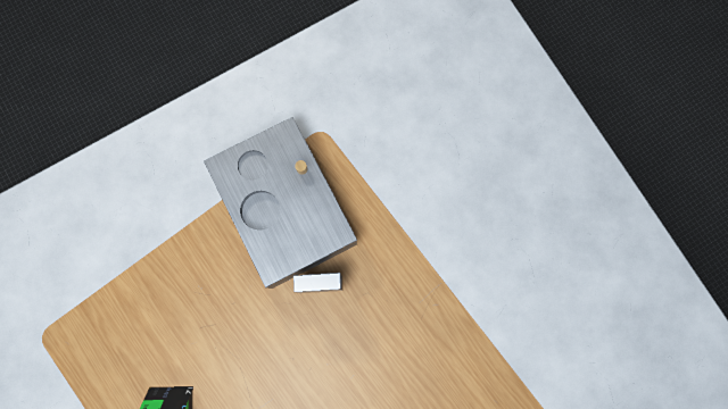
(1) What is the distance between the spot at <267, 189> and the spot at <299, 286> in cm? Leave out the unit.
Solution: 12
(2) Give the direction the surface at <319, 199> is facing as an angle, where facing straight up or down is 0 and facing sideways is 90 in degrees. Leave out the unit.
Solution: 0
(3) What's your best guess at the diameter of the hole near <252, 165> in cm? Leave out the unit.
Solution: 3
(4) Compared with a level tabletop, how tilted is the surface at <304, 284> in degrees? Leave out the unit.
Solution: 1
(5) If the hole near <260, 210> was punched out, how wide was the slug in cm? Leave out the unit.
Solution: 4
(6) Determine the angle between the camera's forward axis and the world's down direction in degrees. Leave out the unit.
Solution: 10
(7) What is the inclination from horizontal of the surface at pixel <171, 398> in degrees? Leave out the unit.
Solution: 56
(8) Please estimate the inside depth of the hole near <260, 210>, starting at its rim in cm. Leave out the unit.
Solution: 1
